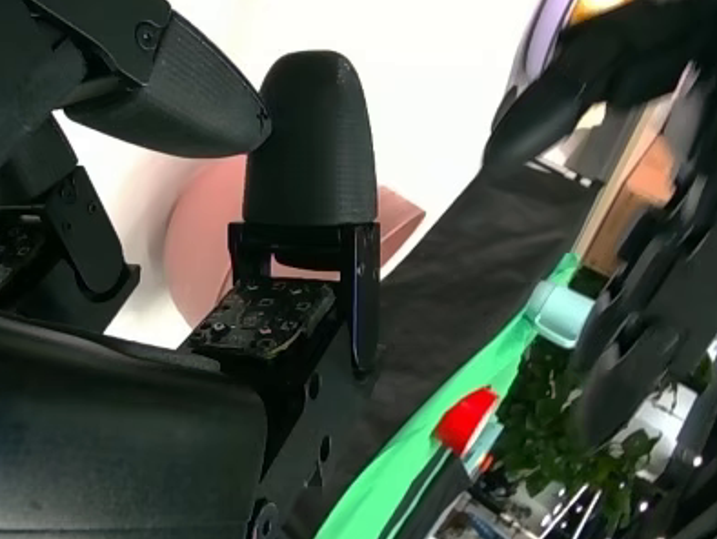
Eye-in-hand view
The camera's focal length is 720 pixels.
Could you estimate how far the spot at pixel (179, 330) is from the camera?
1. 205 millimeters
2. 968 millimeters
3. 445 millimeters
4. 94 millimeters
3
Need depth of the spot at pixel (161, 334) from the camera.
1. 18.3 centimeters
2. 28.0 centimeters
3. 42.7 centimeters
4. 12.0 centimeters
3
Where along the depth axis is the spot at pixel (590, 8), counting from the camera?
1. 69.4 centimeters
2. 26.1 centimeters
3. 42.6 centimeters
1
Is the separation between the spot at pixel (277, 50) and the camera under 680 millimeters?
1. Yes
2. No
1
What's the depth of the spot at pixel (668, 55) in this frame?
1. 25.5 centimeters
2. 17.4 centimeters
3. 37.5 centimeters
1
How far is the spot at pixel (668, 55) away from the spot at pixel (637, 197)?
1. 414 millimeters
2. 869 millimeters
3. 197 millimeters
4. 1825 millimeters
4
